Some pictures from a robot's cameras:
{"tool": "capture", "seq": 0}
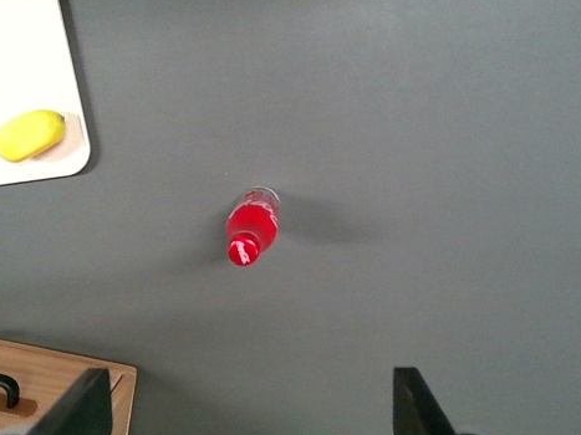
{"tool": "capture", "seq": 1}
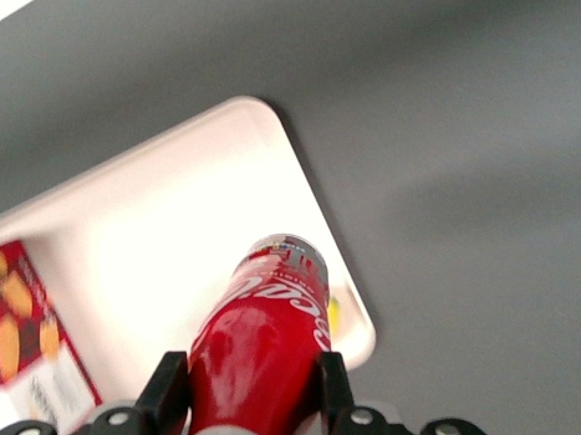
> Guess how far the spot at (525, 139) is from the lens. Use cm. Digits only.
39.3
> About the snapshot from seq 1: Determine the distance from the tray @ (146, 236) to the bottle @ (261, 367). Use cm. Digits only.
34.1
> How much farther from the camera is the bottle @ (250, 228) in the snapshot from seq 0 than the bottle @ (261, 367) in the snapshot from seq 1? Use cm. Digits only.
31.4
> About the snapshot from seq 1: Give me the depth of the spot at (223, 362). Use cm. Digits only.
13.2
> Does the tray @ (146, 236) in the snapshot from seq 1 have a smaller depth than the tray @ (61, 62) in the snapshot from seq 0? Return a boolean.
true
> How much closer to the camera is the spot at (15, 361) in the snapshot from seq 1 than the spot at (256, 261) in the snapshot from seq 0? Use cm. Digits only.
20.6
